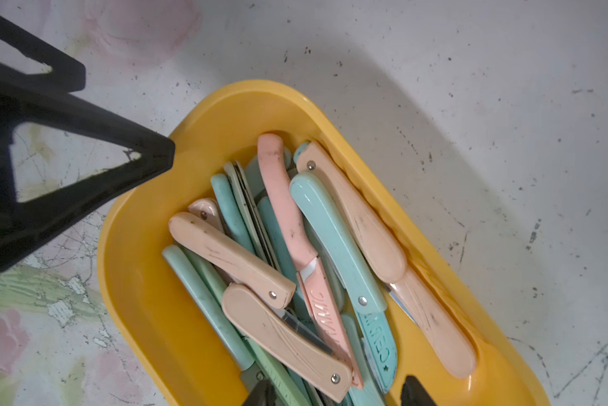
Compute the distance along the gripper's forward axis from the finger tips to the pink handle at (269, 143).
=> 4.9 inches.
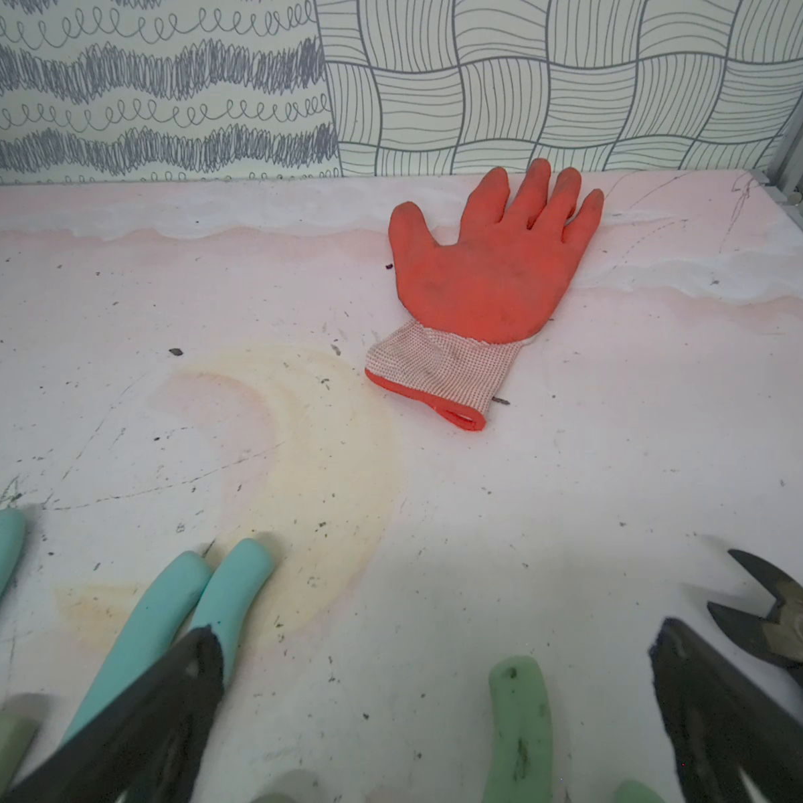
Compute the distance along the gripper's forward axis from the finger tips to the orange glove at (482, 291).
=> 7.1 inches.
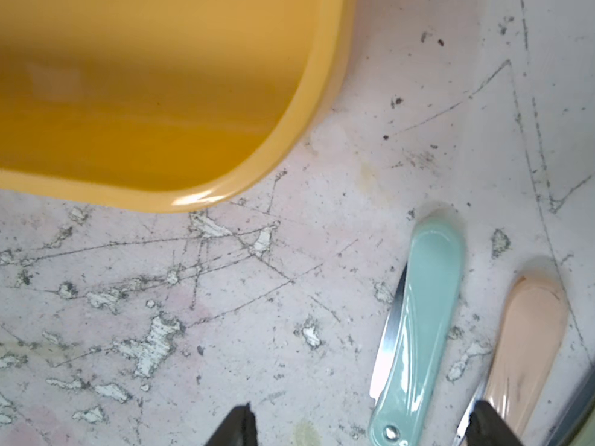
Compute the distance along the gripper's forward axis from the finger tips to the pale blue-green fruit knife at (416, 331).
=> 2.5 inches.
